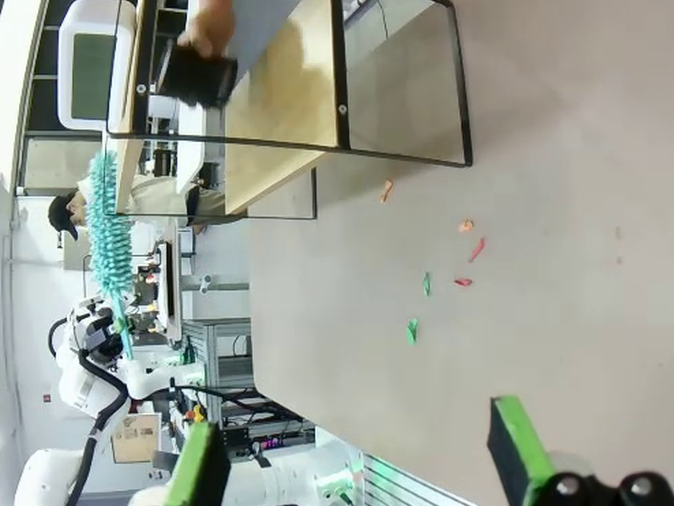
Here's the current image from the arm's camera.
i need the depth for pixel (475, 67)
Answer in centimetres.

About 49.3cm

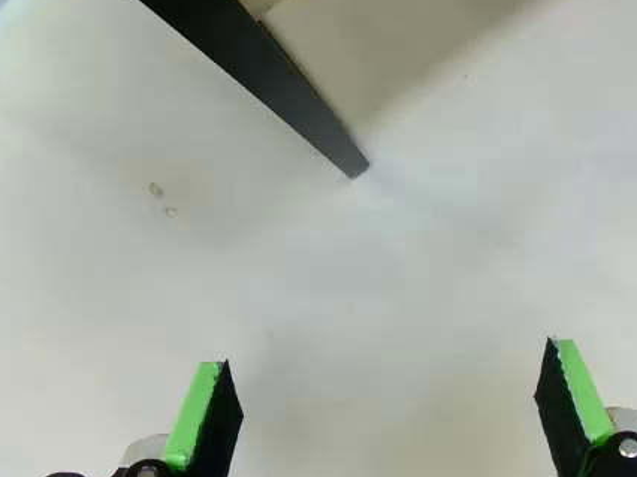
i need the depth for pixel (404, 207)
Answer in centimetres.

About 23.6cm

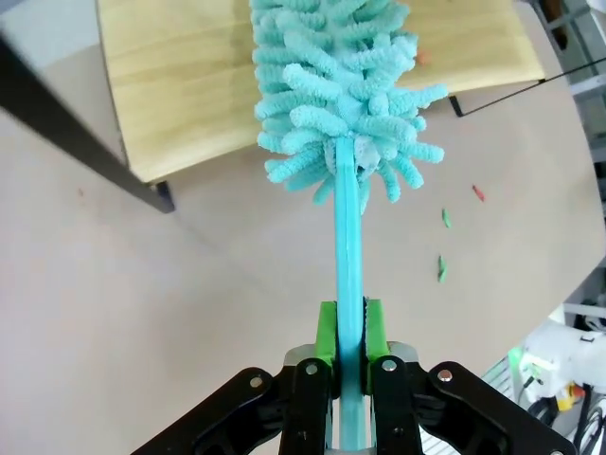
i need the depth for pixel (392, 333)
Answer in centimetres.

About 40.2cm

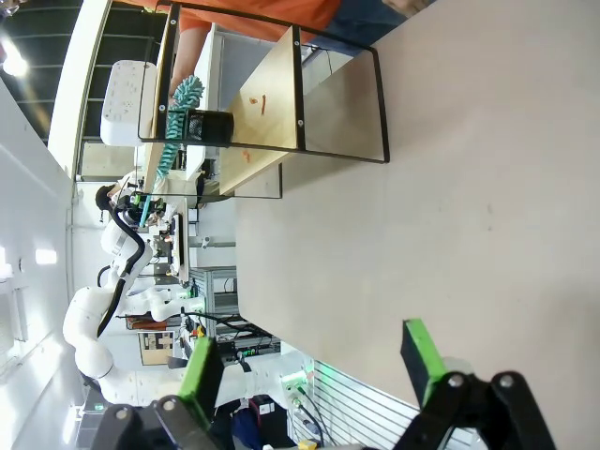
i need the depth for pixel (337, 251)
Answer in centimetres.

About 63.7cm

